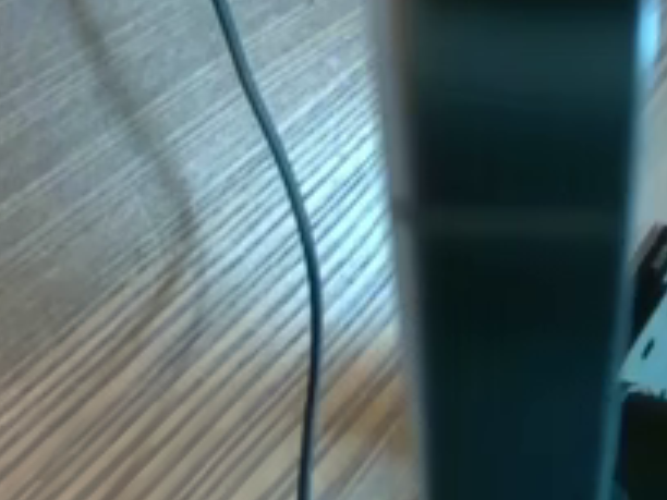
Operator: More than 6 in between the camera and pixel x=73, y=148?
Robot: yes
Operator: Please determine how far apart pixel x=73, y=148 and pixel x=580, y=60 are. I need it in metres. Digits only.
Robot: 0.296
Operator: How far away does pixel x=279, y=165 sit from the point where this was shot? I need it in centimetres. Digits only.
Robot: 38.4
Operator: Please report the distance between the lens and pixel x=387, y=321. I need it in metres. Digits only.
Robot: 0.444
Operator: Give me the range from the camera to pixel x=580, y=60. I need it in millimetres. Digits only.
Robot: 41
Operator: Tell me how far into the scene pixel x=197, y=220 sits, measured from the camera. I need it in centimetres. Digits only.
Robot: 36.2
